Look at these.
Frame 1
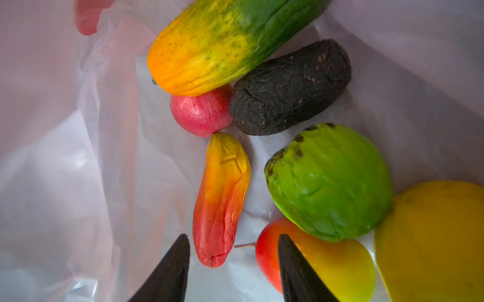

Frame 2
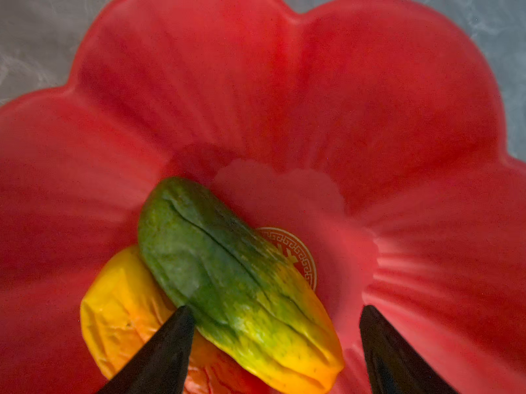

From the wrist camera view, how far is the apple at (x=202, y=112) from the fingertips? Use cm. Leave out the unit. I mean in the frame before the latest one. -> 9.9
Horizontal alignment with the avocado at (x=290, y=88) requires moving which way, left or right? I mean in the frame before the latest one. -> right
